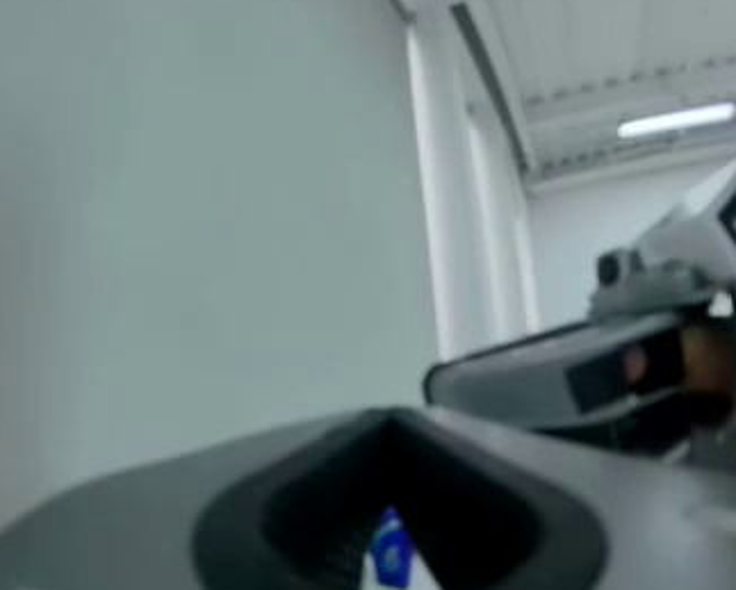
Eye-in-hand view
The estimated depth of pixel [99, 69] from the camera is 0.31 metres.
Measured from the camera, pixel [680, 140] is 2.73 metres away.
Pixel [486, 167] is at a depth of 2.17 metres.
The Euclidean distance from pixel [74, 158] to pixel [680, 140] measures 4.76 metres.
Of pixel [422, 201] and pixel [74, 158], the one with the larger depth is pixel [422, 201].
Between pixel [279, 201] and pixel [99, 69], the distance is 0.35 metres.
